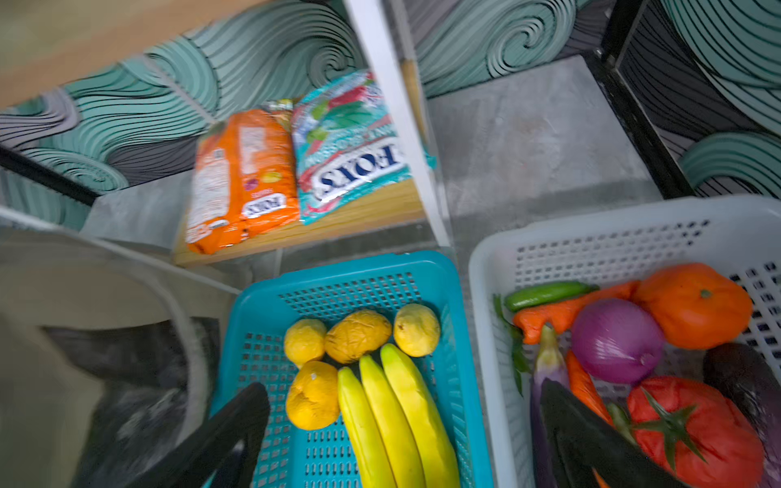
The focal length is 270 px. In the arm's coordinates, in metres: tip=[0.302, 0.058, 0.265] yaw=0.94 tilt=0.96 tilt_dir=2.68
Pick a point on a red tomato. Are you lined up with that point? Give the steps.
Red tomato: pixel (692, 426)
Going straight down, the gripper lands at: (449, 390)
Error right in the image ≈ 0.183 m
Error up in the image ≈ -0.025 m
Image right, in the arm's axes = (cos(yaw), sin(yaw)) = (cos(0.94), sin(0.94)) = (0.590, 0.808)
Image up, in the arm's axes = (-sin(yaw), cos(yaw)) = (-0.808, 0.590)
Move = error right * image right + error up * image up = 0.183 * (0.590, 0.808) + (-0.025) * (-0.808, 0.590) = (0.128, 0.133) m
Target = tip + move = (0.302, 0.058) + (0.128, 0.133) = (0.430, 0.191) m
Length of the move = sqrt(0.128^2 + 0.133^2) = 0.185 m
Lined up (within 0.02 m)? 0.185 >= 0.02, so no
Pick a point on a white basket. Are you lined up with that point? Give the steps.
White basket: pixel (591, 236)
Going straight down, the gripper lands at: (449, 390)
Error right in the image ≈ 0.148 m
Error up in the image ≈ 0.120 m
Image right, in the arm's axes = (cos(yaw), sin(yaw)) = (cos(0.94), sin(0.94)) = (0.590, 0.808)
Image up, in the arm's axes = (-sin(yaw), cos(yaw)) = (-0.808, 0.590)
Move = error right * image right + error up * image up = 0.148 * (0.590, 0.808) + 0.120 * (-0.808, 0.590) = (-0.010, 0.190) m
Target = tip + move = (0.302, 0.058) + (-0.010, 0.190) = (0.292, 0.248) m
Length of the move = sqrt((-0.010)^2 + 0.190^2) = 0.190 m
Lined up (within 0.02 m)? 0.190 >= 0.02, so no
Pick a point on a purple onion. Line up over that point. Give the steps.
Purple onion: pixel (617, 340)
Going straight down, the gripper lands at: (449, 390)
Error right in the image ≈ 0.154 m
Error up in the image ≈ 0.036 m
Image right, in the arm's axes = (cos(yaw), sin(yaw)) = (cos(0.94), sin(0.94)) = (0.590, 0.808)
Image up, in the arm's axes = (-sin(yaw), cos(yaw)) = (-0.808, 0.590)
Move = error right * image right + error up * image up = 0.154 * (0.590, 0.808) + 0.036 * (-0.808, 0.590) = (0.062, 0.146) m
Target = tip + move = (0.302, 0.058) + (0.062, 0.146) = (0.364, 0.204) m
Length of the move = sqrt(0.062^2 + 0.146^2) = 0.159 m
Lined up before the move (within 0.02 m)? 0.159 >= 0.02, so no
